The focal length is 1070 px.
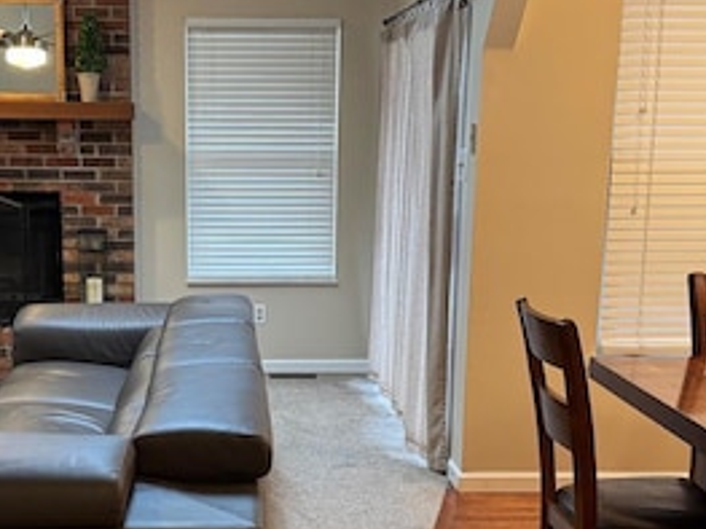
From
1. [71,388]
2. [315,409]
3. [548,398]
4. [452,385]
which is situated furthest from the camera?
[315,409]

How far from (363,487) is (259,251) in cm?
239

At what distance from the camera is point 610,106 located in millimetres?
4368

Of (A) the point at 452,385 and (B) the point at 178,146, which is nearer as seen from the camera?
(A) the point at 452,385

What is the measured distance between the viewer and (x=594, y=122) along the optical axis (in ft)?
14.3

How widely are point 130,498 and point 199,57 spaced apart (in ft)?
14.3

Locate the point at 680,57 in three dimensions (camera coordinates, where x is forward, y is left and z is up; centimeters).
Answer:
(447, -127, 79)

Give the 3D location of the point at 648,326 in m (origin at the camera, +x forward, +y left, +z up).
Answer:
(4.58, -1.21, -0.27)

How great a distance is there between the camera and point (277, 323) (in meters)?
6.51

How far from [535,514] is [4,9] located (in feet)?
13.2

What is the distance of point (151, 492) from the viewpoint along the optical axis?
7.76 ft

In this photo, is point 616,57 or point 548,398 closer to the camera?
point 548,398

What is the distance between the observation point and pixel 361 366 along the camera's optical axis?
21.6 ft

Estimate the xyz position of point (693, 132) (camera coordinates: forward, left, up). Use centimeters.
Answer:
(452, -135, 51)

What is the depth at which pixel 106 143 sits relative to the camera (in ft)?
20.2

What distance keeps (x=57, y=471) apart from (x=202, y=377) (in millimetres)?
856

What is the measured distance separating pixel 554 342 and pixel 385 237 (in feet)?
10.00

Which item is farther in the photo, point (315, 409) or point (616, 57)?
point (315, 409)

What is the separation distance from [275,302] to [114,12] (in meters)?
1.90

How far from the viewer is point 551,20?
4.27 metres

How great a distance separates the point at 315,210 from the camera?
650 centimetres

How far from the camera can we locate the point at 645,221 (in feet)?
14.8

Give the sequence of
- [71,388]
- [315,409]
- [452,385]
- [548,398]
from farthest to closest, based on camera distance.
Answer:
[315,409], [452,385], [71,388], [548,398]
